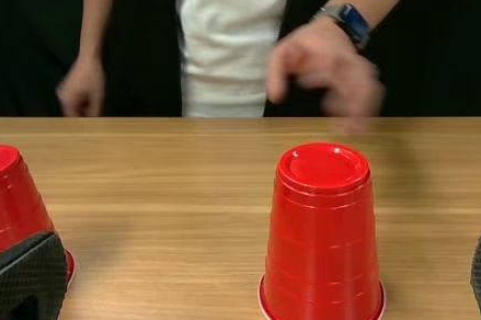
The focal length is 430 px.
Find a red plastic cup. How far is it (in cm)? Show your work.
Position in the image: (321, 290)
Edges: (268, 244), (375, 244)
Span in pixels = 375 − 268 = 107 px
Physical span ≈ 7.2 cm
Distance from the camera = focal length × physical span / span in pixels = 430 × 7.2 / 107 = 28.9 cm
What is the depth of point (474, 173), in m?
0.476
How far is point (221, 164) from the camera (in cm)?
52.1
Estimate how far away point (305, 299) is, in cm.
28.3
